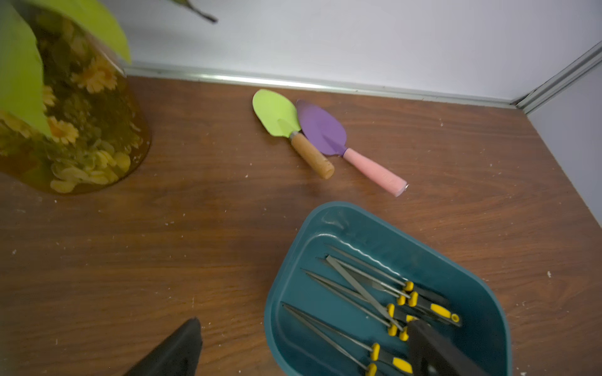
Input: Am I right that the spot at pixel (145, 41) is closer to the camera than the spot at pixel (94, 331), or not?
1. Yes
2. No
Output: 2
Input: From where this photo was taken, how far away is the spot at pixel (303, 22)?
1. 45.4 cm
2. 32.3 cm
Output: 2
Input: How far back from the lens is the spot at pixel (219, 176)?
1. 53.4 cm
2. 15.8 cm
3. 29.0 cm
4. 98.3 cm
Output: 3
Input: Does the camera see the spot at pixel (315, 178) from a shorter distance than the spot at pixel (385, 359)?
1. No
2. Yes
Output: 1
